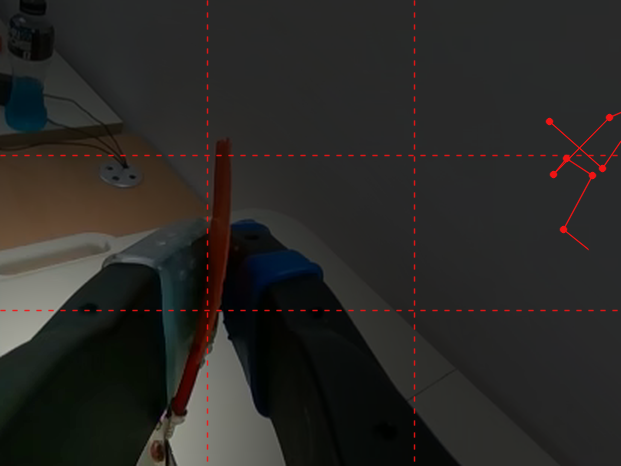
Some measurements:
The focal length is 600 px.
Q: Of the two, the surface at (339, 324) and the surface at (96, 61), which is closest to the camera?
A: The surface at (339, 324)
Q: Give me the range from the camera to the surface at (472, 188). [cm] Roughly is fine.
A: Approximately 68 centimetres
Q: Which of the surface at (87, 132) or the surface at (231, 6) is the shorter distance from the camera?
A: The surface at (231, 6)
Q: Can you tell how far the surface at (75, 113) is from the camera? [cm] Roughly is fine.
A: Approximately 108 centimetres
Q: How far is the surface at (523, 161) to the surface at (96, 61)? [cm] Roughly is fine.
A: Approximately 88 centimetres
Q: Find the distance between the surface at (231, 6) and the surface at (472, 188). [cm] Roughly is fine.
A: Approximately 45 centimetres
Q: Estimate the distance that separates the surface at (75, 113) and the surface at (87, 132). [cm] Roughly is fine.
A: Approximately 5 centimetres
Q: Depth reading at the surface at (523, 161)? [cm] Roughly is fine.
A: Approximately 63 centimetres
